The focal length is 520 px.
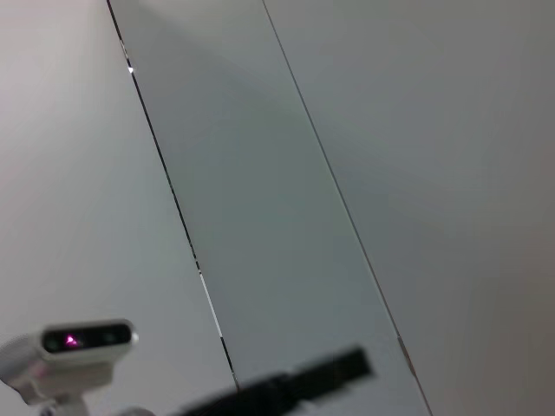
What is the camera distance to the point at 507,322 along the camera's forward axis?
0.518 metres

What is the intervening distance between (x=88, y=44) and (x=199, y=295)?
0.534 metres

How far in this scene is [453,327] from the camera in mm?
568

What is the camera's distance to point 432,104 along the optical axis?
0.538 meters

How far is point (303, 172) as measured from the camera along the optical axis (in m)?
0.704

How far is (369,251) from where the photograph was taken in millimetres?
639

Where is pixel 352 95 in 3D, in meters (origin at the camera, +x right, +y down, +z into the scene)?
(0.081, -0.133, 0.616)

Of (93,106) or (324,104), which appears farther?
(93,106)

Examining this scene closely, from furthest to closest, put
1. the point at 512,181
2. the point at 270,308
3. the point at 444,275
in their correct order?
the point at 270,308 → the point at 444,275 → the point at 512,181

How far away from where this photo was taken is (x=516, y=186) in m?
0.488

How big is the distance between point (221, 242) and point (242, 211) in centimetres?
9.1

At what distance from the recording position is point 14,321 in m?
0.805

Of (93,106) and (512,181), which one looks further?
(93,106)

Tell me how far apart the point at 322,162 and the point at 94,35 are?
2.061 feet

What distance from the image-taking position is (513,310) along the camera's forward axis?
1.677 ft

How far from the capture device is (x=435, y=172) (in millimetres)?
549

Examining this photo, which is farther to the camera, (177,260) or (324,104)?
(177,260)

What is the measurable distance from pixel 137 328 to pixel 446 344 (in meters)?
0.526

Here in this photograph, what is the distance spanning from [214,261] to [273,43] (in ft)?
1.311

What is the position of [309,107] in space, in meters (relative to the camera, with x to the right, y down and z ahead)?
(0.033, -0.132, 0.675)

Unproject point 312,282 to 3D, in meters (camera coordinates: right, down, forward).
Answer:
(0.041, 0.101, 0.731)

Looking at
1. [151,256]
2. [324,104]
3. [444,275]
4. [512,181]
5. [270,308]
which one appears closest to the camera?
[512,181]

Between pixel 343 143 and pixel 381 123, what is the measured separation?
0.063 m
